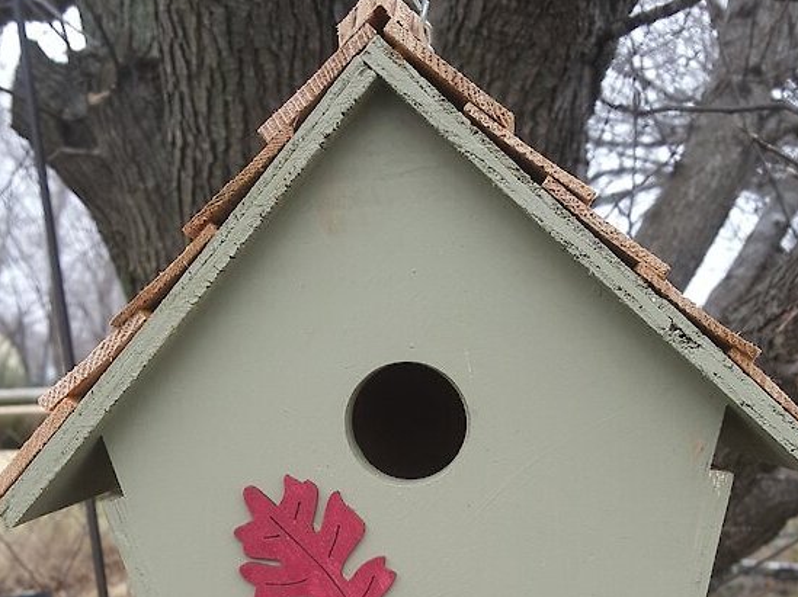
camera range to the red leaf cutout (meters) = 0.415
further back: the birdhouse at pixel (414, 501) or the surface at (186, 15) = surface at (186, 15)
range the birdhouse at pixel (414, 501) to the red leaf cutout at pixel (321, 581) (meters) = 0.038
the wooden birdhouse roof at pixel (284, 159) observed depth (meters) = 0.384
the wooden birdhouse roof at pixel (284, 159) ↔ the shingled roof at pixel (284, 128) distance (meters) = 0.011
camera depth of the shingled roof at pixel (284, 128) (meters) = 0.388
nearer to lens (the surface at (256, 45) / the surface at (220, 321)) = surface at (220, 321)
